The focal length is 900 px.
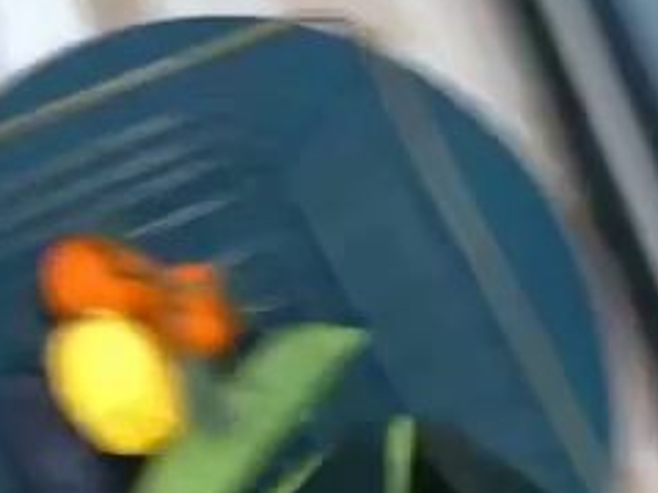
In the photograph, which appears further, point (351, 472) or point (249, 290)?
point (249, 290)

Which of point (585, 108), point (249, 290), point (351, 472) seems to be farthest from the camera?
point (585, 108)

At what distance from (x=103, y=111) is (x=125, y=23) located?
0.051 metres

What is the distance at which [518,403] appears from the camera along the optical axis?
459mm

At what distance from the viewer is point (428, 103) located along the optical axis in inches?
19.27

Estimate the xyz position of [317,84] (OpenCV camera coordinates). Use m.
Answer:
(-0.006, -0.085, 0.477)

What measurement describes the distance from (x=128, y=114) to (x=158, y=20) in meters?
0.054

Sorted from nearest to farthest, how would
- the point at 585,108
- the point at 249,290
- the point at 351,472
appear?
the point at 351,472, the point at 249,290, the point at 585,108

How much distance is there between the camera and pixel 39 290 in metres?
0.415

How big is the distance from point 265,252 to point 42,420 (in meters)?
0.137

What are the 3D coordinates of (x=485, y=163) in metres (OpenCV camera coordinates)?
(0.084, -0.044, 0.488)

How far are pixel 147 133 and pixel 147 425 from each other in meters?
0.152

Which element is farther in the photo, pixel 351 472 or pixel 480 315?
pixel 480 315

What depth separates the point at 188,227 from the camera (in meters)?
0.441

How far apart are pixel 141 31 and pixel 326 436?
224 mm

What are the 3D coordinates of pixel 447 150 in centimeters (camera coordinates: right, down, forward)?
(6.3, -5.1, 48.5)

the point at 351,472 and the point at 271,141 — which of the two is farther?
the point at 271,141

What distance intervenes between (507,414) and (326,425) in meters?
0.096

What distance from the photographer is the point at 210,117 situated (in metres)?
0.458

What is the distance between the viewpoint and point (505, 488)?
8.3 centimetres

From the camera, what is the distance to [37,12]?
0.452 meters

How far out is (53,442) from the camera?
371mm

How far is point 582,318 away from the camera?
18.86 inches
